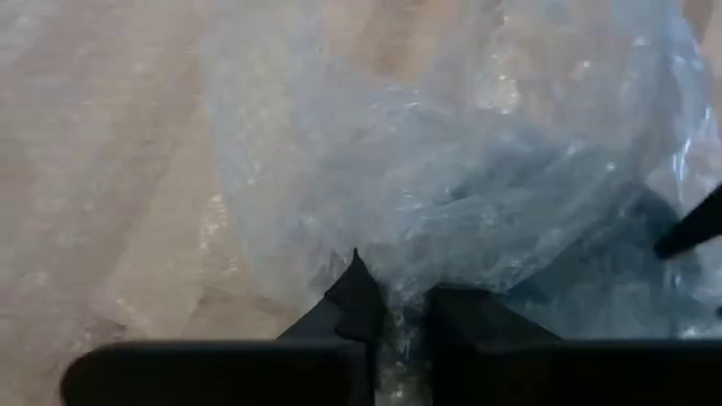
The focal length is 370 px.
If I'm looking through this camera, how far away is the spot at pixel (69, 112) (centimeters)? Just the number. 17.9
How far is the spot at pixel (113, 63) from where the picture was taken (centimeters)? Just the number. 18.6
Which is nearest the camera out of the spot at pixel (50, 363) and the spot at pixel (241, 356)? spot at pixel (241, 356)
Is the spot at pixel (72, 244) nearer to the point the photo was taken from than the spot at pixel (496, 370)? (yes/no) no
